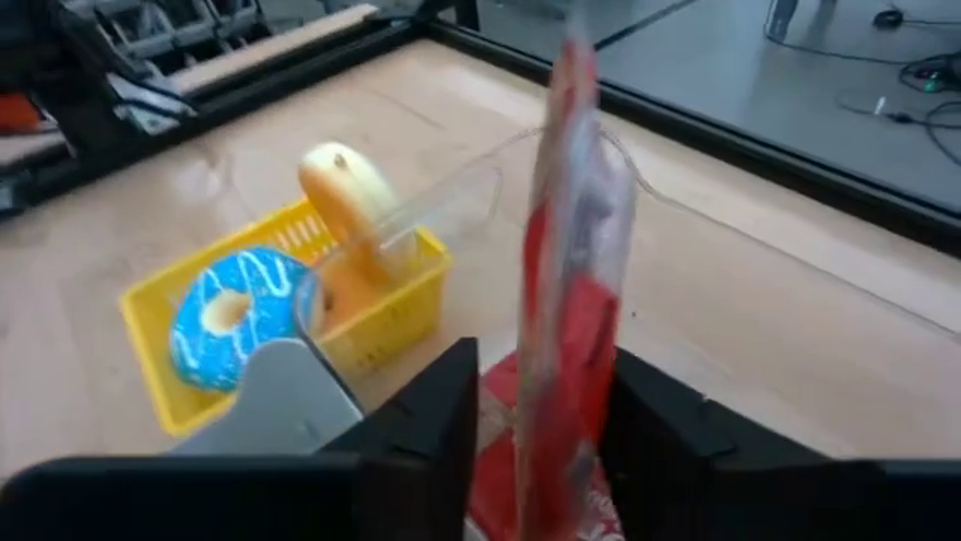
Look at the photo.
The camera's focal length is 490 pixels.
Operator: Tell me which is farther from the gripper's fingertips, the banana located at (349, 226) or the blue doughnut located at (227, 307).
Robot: The blue doughnut
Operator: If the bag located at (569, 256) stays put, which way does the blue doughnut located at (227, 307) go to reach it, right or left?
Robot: Right
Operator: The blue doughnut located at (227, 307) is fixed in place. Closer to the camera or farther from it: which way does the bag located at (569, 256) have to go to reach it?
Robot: Farther
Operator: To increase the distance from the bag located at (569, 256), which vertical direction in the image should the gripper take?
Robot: Down
